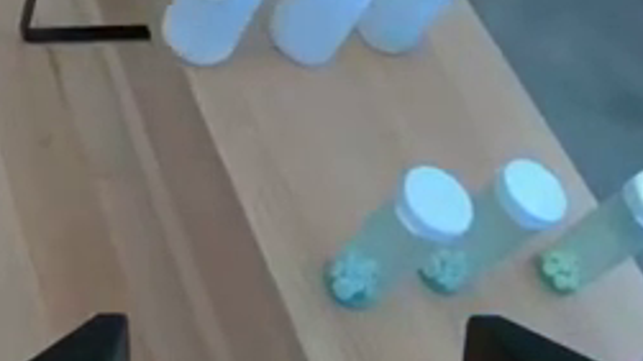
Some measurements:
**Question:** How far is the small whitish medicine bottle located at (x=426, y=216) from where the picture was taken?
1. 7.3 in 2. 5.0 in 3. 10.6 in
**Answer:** 3

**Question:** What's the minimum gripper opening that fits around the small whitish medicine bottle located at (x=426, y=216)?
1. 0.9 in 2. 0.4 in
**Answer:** 1

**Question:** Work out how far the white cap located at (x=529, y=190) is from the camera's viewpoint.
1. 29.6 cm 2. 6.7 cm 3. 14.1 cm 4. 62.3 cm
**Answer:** 1

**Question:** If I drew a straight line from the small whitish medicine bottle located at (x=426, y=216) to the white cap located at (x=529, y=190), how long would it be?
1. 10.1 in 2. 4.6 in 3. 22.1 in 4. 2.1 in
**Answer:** 4

